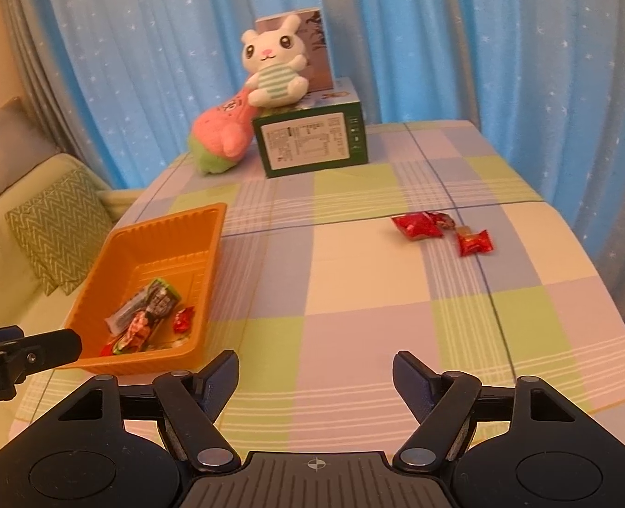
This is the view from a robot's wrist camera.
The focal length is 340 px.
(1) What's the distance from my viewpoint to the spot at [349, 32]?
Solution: roughly 706 millimetres
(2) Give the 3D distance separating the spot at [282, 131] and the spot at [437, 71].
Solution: roughly 487 millimetres
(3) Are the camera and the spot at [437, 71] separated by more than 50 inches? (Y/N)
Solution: N
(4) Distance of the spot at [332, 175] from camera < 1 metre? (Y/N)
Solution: Y
